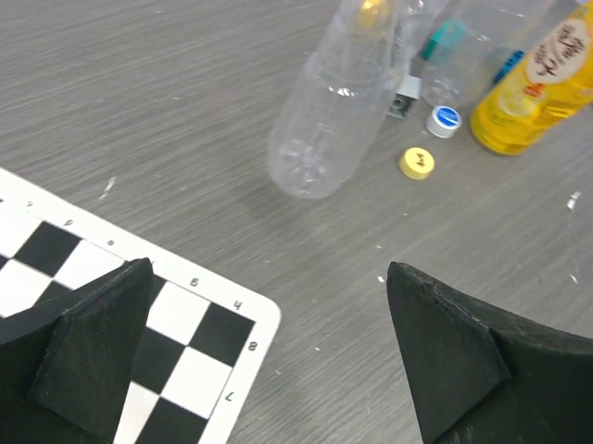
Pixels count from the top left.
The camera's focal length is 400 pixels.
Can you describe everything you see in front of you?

I see a grey, wood-grained surface with clear plastic containers and a yellow-orange bottle near the top, along with a couple of small loose caps. Part of a black-and-white checkered board is at the lower left. Two dark gripper fingers reach in from the bottom of the view.

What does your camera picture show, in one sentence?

It shows bottles, small caps and part of a checkered board on a grey surface, with two dark gripper fingers in the foreground.

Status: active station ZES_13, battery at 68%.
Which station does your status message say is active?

The active station is ZES_13.

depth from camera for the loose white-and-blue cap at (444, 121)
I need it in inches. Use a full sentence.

Measured from the camera, the loose white-and-blue cap at (444, 121) is 16.2 inches away.

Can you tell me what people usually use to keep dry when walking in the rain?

An umbrella or a raincoat

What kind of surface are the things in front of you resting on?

A grey, wood-grained surface

